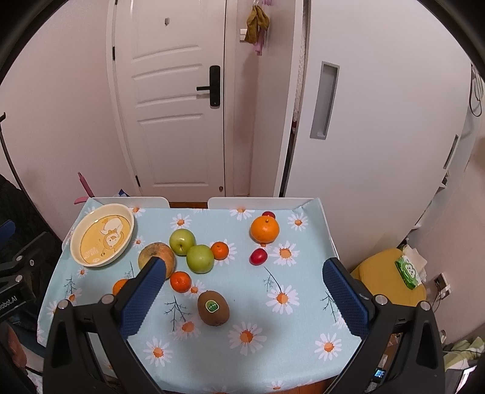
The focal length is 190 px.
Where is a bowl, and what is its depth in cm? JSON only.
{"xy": [103, 233], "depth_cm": 38.0}
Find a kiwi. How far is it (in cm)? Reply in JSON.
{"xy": [212, 308], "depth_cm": 25.4}
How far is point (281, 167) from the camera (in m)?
0.48
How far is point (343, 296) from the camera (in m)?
0.08
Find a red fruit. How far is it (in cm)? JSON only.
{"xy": [258, 256], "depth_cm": 34.8}
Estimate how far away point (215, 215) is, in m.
0.45
